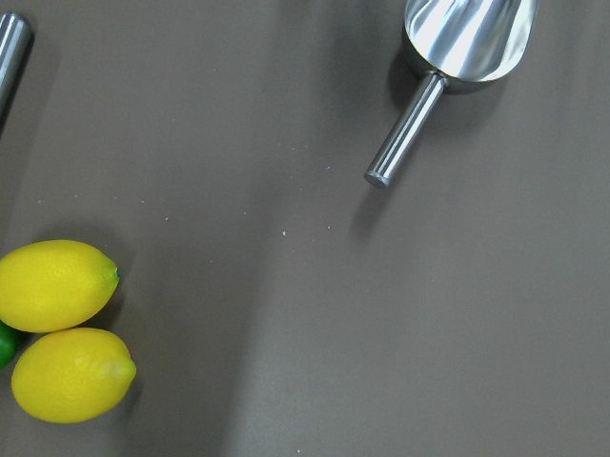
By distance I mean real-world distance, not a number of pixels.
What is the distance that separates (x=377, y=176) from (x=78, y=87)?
264mm

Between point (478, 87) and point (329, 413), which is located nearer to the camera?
point (478, 87)

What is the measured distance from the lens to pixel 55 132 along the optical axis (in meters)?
0.369

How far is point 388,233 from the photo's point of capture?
366 mm

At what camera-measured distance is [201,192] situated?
1.205 feet

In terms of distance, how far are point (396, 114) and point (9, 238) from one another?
1.114ft

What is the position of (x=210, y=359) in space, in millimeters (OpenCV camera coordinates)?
(-78, 108, 361)

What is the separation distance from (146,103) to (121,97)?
0.85 inches

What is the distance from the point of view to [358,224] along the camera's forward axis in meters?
0.367

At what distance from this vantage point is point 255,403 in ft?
1.178

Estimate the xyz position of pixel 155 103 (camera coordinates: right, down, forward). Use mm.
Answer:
(-126, -104, 371)

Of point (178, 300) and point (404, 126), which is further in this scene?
point (178, 300)

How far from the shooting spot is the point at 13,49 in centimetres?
35.7

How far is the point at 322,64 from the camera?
0.373 metres

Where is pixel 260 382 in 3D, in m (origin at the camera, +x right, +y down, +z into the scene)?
(-0.037, 0.127, 0.360)

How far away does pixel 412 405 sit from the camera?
35.9 cm

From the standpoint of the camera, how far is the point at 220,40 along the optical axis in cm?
37.4

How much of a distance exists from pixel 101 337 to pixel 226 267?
0.105 m

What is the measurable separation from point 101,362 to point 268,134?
214mm

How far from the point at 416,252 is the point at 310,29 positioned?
0.209m
